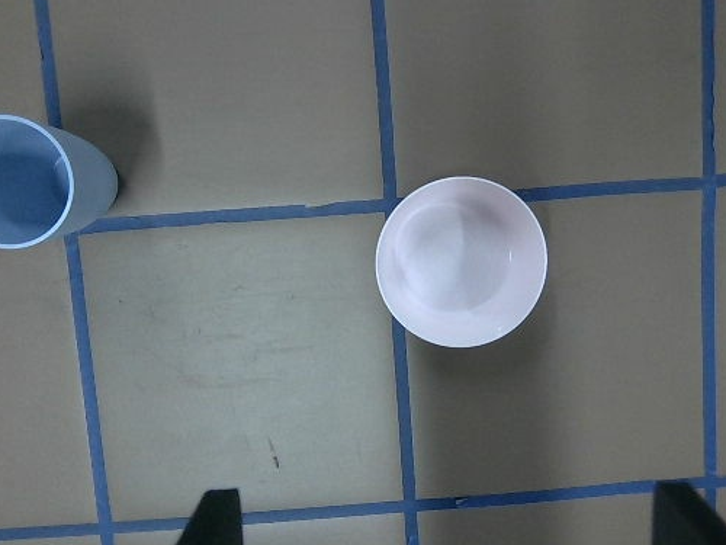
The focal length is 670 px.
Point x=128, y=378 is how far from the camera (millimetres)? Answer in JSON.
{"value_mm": 524}
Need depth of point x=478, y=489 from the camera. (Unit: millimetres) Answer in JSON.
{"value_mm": 532}
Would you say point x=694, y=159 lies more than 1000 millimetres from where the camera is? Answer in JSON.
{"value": false}
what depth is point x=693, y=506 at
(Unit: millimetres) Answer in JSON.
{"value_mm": 129}
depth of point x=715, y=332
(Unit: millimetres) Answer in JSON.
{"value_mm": 510}
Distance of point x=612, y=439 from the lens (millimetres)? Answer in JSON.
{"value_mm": 524}
